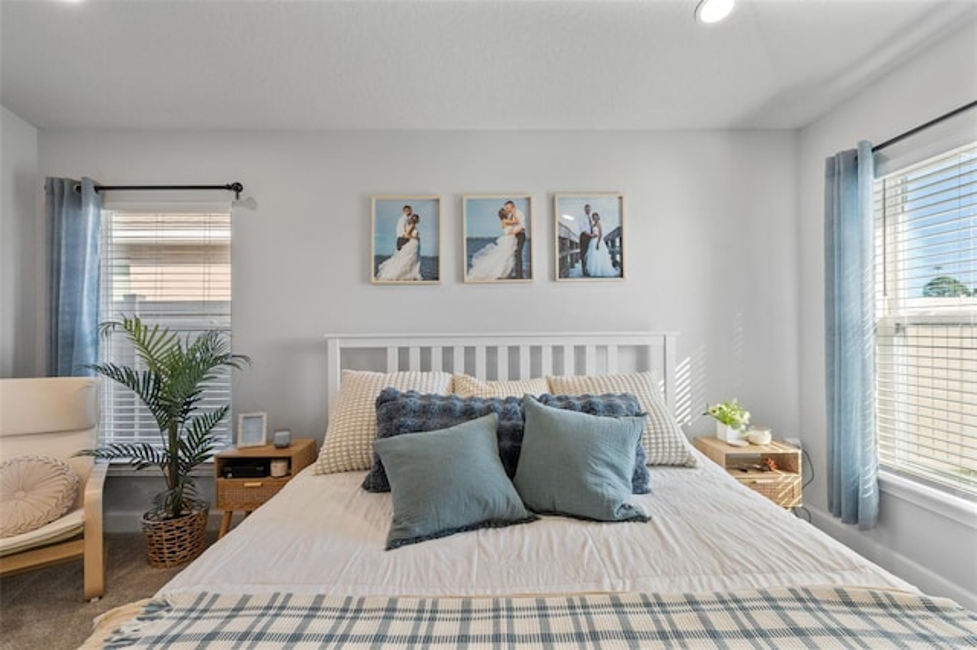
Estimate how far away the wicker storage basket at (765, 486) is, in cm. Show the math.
Endpoints: (734, 478), (801, 478)
Physical size ~ 34.8 cm
Size in the image = 801 - 734 = 67 px
Focal length ~ 450 px
Depth = focal length * physical size / size in the image = 450 * 34.8 / 67 = 233.7 cm
